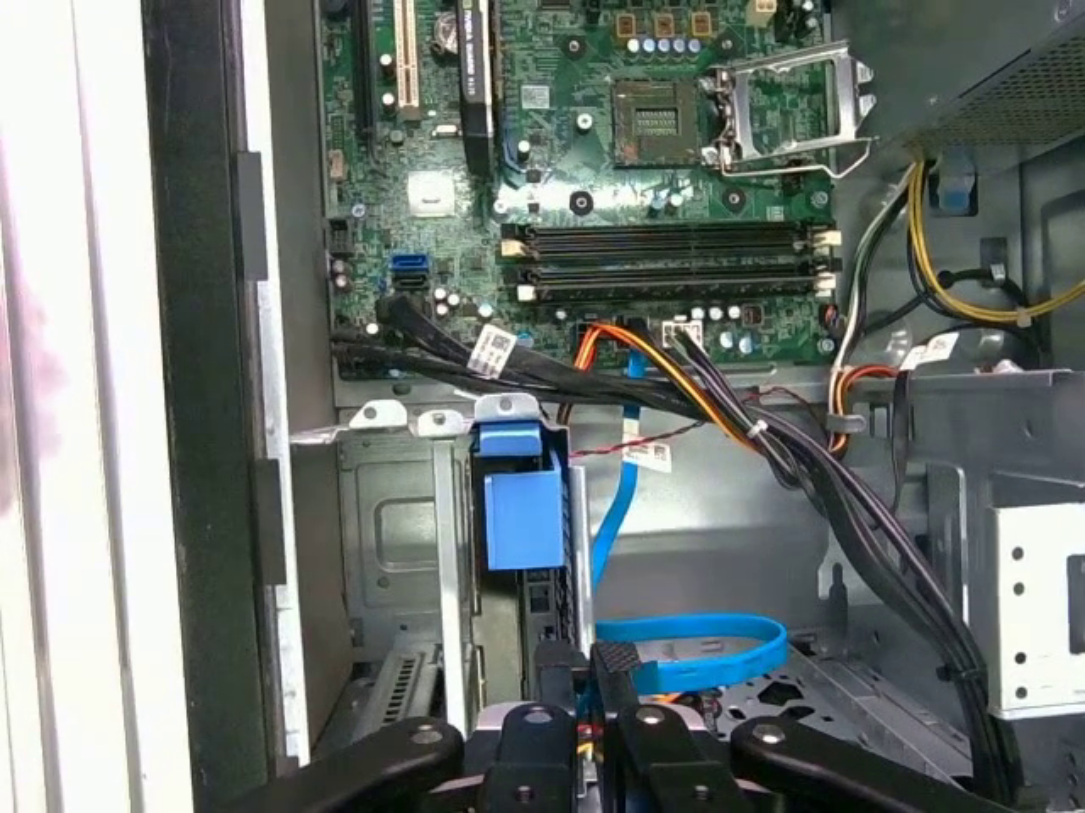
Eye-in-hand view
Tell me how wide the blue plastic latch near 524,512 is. 0.8 inches.
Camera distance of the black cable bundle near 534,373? 10.0 inches.
